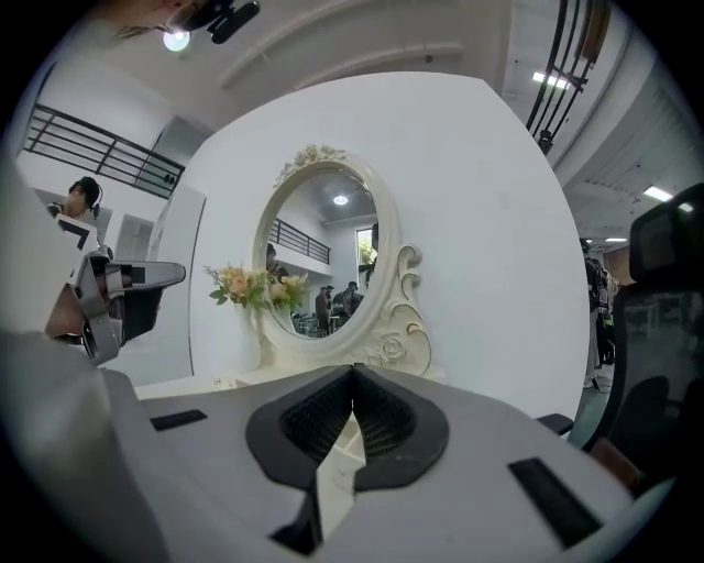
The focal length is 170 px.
**What's the depth of the spot at pixel x=263, y=354 in this frame in inches?**
19.4 inches

**How long would a straight line from the spot at pixel x=282, y=269 to the spot at pixel x=337, y=183 be in inches?**
14.6 inches

**The spot at pixel x=253, y=340 vs the spot at pixel x=296, y=175: is the first one nearer the camera?**
yes

**Say the depth of the spot at pixel x=293, y=282. Answer in inches.**
23.2 inches

**How far does the spot at pixel x=282, y=269 lie from the point of view of this shot in inches?**
23.7 inches

**is the camera less than 9 inches away from the spot at pixel x=337, y=183**
no

**Compute the norm of the vector from the spot at pixel x=293, y=282 to the spot at pixel x=296, y=175. Answer in inches.**
15.5 inches

**I'd like the distance from the camera to the spot at pixel x=453, y=147. Answer in inches.**
14.7 inches

